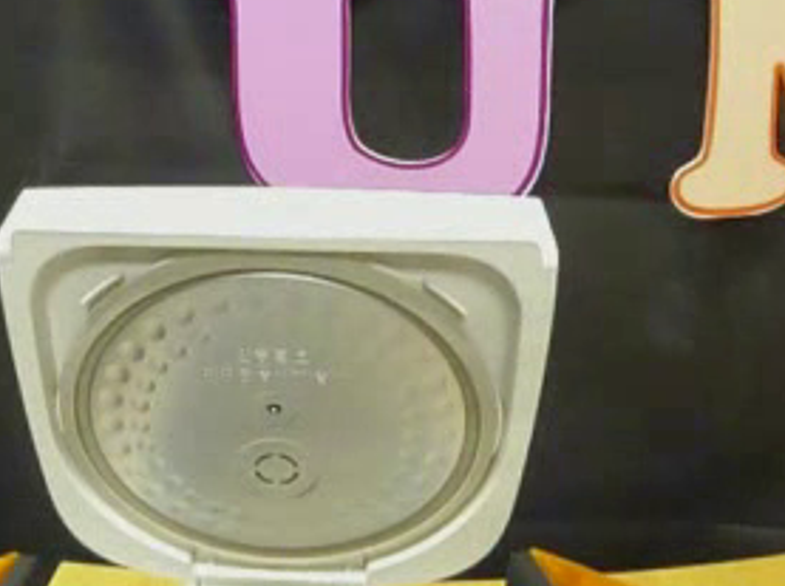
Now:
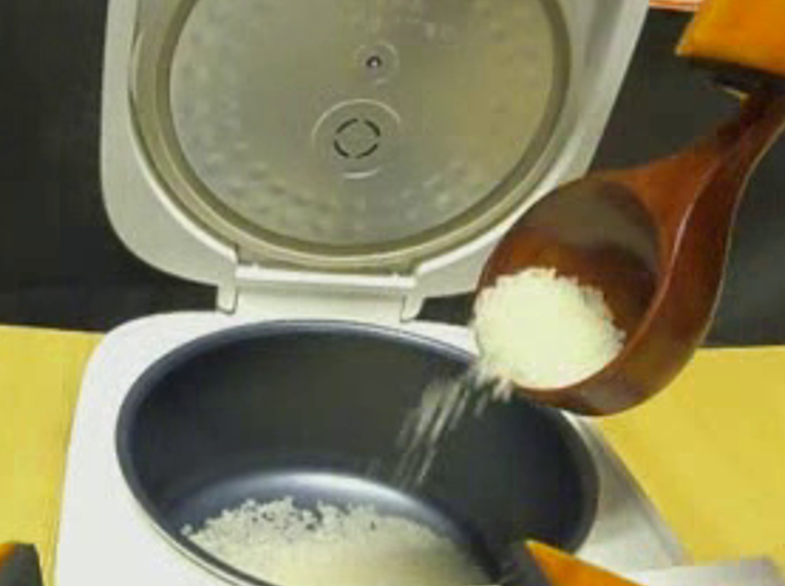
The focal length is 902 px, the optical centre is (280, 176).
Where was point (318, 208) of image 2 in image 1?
[258, 521]
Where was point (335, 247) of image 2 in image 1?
[284, 550]
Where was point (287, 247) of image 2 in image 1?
[238, 551]
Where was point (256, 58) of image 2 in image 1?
[164, 408]
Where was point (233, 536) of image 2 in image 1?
out of view
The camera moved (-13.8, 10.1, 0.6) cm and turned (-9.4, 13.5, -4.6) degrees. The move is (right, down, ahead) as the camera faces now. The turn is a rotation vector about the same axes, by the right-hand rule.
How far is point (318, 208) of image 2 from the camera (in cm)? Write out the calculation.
In image 1: (258, 521)
Lens distortion: too large to triangulate
Estimated depth ≈ 41.4 cm
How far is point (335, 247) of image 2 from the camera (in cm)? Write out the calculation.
In image 1: (284, 550)
Lens distortion: too large to triangulate
Estimated depth ≈ 42.7 cm
